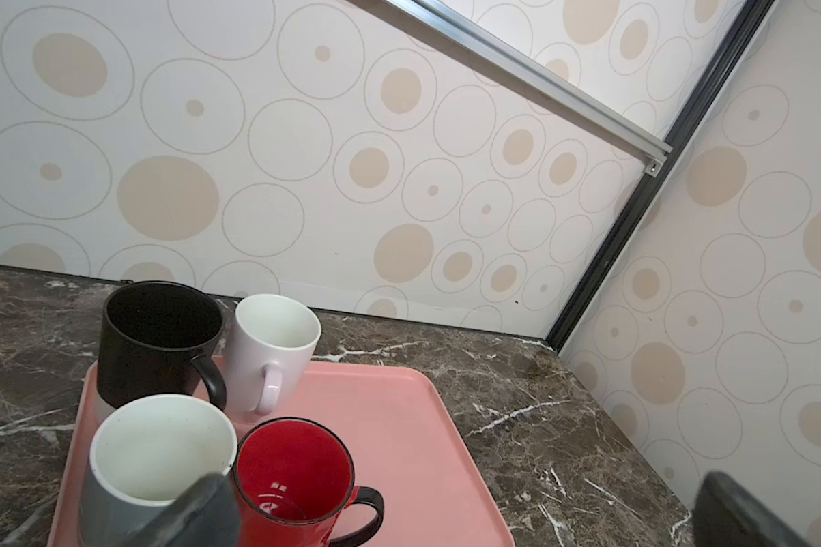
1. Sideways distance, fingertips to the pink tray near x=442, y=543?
Left 1.9 cm
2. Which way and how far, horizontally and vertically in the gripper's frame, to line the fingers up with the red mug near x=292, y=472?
Left 14.2 cm / down 24.7 cm
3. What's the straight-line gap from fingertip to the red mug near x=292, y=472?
34.7 cm
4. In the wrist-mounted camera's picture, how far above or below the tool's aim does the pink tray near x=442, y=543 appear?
Down 35.9 cm
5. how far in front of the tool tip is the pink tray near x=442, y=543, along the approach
21.0 cm
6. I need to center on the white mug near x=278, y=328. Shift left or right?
Left
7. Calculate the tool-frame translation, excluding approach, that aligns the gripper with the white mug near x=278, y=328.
Left 18.9 cm / down 20.2 cm
